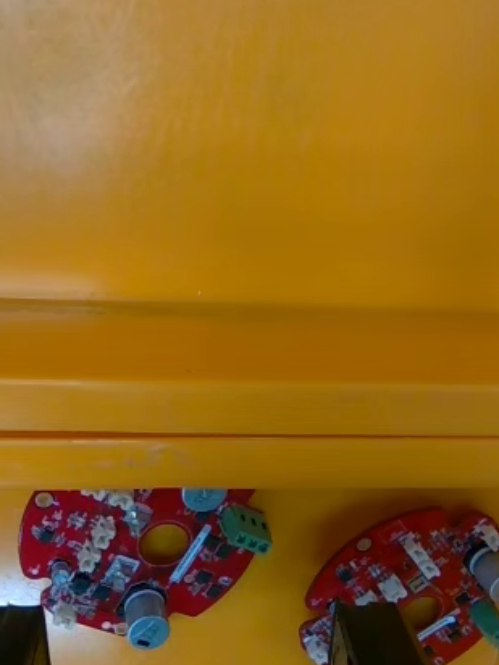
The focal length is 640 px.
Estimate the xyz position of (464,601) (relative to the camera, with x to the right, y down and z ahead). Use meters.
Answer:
(0.088, 0.111, 0.269)

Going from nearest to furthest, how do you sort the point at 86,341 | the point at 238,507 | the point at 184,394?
the point at 184,394, the point at 86,341, the point at 238,507

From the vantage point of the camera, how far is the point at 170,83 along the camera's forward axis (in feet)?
0.665

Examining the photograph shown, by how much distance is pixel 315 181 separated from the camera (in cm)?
21.9

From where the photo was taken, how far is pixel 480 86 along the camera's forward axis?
0.718 ft

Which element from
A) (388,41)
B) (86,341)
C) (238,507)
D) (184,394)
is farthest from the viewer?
(238,507)

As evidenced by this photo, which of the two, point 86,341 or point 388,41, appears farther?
point 388,41

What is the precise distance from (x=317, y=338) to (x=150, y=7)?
117mm

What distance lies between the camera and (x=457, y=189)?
228 millimetres

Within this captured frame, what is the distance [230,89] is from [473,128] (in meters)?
0.085

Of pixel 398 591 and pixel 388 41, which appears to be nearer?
pixel 388 41

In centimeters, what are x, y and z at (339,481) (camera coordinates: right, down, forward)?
(2.5, 4.1, 17.8)

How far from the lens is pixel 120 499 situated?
22.0cm

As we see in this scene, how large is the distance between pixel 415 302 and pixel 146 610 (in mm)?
152

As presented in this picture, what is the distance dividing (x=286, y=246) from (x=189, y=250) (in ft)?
0.112

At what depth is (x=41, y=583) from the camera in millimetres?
244

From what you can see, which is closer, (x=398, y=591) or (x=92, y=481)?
(x=92, y=481)

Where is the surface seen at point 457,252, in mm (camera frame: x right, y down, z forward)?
(75, -29, 235)

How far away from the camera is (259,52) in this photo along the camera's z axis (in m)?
0.205

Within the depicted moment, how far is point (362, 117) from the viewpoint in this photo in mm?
216

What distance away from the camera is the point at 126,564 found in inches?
9.36

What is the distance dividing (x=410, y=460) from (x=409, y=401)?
1.8 centimetres
